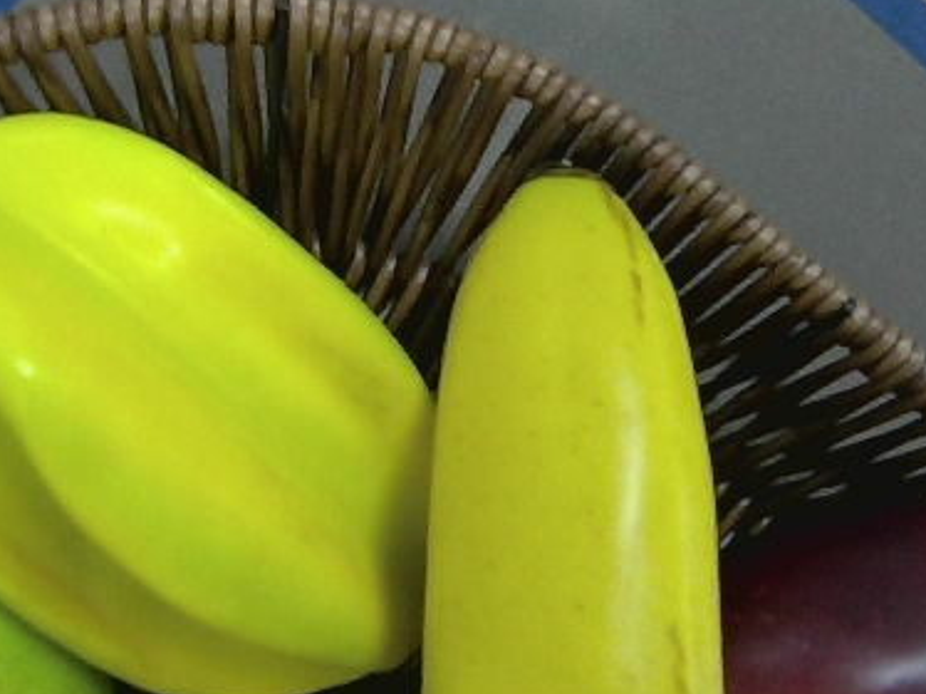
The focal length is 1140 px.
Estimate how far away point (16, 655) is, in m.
0.157
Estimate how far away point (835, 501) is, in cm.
21.5
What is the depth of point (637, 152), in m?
0.182
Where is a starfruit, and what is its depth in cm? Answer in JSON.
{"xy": [97, 375], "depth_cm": 14.2}
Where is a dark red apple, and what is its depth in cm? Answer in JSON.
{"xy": [912, 648], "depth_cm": 17.1}
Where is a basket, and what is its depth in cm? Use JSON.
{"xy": [382, 127], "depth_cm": 19.0}
